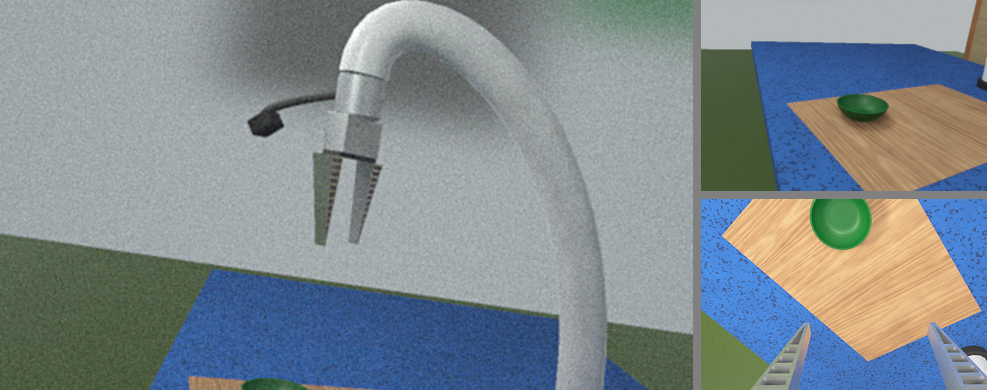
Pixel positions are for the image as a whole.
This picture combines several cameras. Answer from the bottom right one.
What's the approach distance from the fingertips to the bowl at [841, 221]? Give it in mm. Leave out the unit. 227
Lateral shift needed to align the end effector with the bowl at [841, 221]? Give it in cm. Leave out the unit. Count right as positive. -3.7
